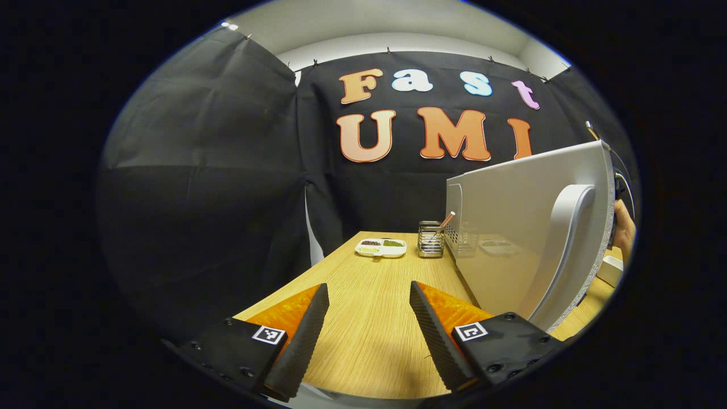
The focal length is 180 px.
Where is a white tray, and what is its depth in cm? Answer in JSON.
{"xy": [389, 251], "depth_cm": 52.5}
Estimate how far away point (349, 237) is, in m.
1.066
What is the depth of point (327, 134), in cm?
96.9
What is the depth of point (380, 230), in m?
0.962
